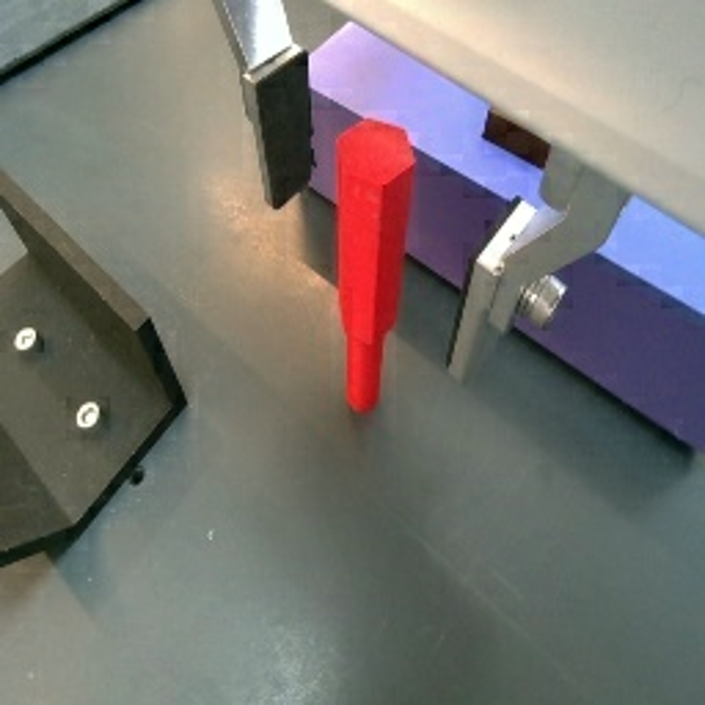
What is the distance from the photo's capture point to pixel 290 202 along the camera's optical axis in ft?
0.836

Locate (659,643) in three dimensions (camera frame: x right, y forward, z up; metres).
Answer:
(0.113, 0.154, -0.079)

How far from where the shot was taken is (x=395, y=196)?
0.385ft

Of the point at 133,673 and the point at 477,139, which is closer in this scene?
the point at 133,673

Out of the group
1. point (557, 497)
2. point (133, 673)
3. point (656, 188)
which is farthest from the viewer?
point (557, 497)

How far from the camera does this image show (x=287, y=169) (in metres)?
0.166

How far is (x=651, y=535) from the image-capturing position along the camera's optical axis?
170mm

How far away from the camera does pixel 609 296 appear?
6.66 inches

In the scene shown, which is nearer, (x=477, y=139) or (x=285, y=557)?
(x=285, y=557)

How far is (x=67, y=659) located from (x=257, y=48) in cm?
17.3

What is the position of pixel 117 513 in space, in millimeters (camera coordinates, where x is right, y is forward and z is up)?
(-93, 175, -50)

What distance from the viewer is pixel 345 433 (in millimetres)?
190

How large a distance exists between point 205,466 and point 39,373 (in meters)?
0.087

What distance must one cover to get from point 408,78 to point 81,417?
0.193 meters

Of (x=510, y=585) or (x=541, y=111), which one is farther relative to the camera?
(x=510, y=585)

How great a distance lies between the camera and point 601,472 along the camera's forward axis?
0.182 meters

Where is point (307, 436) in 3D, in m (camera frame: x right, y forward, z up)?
(-0.017, 0.190, -0.028)

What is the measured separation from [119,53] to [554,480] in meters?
0.371

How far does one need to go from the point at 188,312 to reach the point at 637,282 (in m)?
0.199

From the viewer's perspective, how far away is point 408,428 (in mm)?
191

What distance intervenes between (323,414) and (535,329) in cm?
10.4

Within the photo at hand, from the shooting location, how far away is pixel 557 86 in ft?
0.208

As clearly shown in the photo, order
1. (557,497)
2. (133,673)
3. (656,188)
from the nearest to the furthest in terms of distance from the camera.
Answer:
(656,188) < (133,673) < (557,497)
